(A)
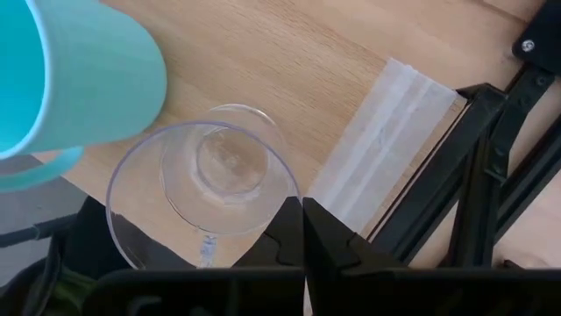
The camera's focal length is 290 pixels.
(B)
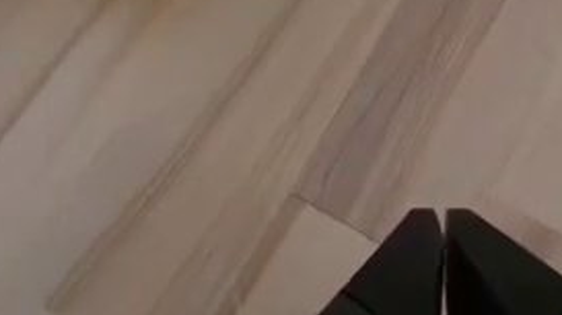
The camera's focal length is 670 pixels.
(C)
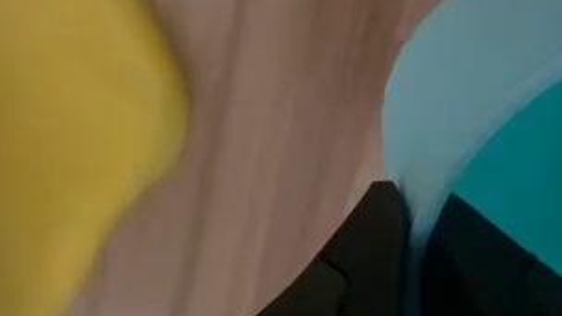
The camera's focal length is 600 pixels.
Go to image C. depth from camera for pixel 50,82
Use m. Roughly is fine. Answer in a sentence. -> The depth is 0.18m.
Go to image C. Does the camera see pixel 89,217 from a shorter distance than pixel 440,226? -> no
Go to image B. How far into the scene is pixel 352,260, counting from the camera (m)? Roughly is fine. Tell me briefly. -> 0.17m from the camera.
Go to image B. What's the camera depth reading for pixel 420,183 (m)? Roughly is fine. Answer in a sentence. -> It's about 0.17m away.
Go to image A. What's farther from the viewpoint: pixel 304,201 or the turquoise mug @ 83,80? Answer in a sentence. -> It's the turquoise mug @ 83,80.
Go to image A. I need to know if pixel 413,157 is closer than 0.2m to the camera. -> yes
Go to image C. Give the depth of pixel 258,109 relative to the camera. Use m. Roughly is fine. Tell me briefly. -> Maybe 0.20m.
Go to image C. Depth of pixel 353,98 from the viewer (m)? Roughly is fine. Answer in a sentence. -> It's about 0.20m away.
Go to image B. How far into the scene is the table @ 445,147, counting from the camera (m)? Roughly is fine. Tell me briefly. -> Around 0.17m.
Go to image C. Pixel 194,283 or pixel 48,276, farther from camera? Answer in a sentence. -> It's pixel 194,283.
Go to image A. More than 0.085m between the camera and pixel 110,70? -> yes
